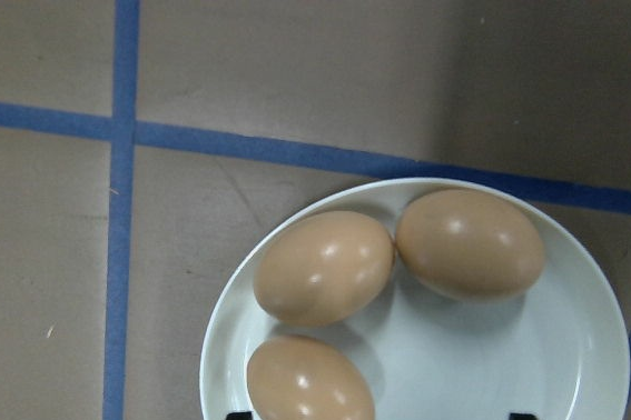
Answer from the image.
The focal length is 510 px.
In the wrist camera image, which vertical direction is the plate at (447,366) from the brown egg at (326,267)? Reply with down or up.
down
The plate at (447,366) doesn't move. Which way, right or left, does the brown egg need to travel in the image to reach it?
right
is the brown egg narrow enough for a gripper opening of 0.1 m? Yes or no?
yes
